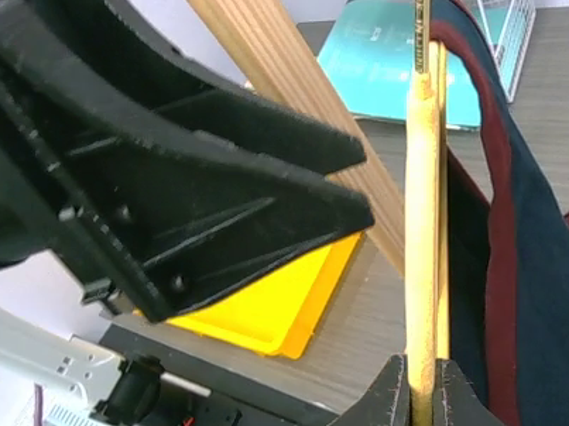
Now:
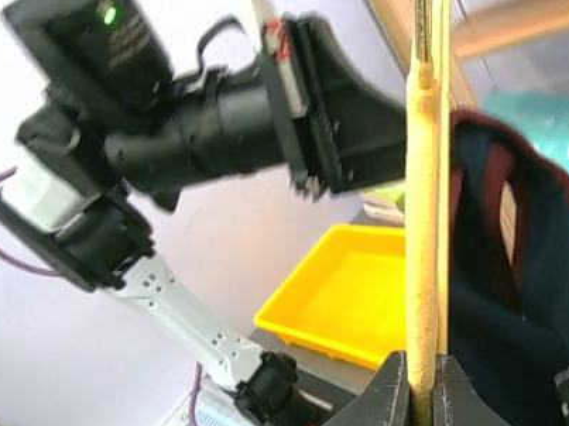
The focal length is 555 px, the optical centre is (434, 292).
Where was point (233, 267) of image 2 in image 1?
hidden
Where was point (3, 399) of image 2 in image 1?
out of view
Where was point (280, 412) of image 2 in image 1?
[149, 414]
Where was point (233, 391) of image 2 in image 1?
[91, 412]
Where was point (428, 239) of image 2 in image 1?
moved
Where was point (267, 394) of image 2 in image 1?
[130, 405]
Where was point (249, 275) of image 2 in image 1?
hidden
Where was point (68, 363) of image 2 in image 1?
out of view
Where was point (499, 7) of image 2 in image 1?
out of view
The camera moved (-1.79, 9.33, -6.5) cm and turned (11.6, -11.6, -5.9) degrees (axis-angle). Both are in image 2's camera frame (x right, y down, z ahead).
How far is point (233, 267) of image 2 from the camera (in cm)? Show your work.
In image 1: hidden, so can't triangulate
Depth ≈ 102.3 cm
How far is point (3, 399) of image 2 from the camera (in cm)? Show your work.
In image 1: out of view, so can't triangulate
Depth ≈ 78.3 cm
